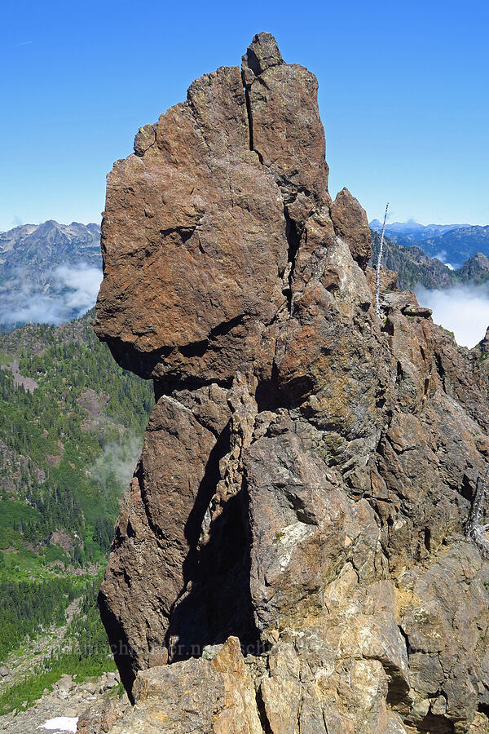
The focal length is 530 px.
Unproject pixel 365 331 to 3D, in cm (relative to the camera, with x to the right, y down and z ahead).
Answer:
(652, -191, 2839)

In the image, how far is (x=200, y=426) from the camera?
32.6 metres

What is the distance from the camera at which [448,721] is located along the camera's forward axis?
85.6ft

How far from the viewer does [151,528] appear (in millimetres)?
33312

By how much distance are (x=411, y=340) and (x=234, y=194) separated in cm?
1392

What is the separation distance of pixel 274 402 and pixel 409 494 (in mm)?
8997

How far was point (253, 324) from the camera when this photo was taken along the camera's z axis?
104 feet

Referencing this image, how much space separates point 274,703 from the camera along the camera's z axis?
18812 mm

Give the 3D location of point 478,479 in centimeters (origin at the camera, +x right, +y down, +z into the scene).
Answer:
(1396, 668, 3141)

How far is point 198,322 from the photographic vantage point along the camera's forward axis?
31.7 meters

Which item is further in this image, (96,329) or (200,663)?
(96,329)

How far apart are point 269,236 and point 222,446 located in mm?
12807

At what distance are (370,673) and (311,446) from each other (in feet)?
33.3

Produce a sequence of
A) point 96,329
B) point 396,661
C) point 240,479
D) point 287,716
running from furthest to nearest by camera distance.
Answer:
1. point 96,329
2. point 240,479
3. point 396,661
4. point 287,716

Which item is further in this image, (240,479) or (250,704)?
(240,479)

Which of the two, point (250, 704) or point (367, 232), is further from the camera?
point (367, 232)

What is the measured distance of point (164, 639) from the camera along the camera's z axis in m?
31.2

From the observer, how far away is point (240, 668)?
19.8 meters

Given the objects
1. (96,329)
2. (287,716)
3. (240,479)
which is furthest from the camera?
(96,329)

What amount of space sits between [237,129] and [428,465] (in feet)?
74.5

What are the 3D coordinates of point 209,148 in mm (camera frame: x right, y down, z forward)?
(-2050, -12904, 31203)

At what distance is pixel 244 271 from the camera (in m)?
31.3

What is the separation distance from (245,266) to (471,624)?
23.1 metres
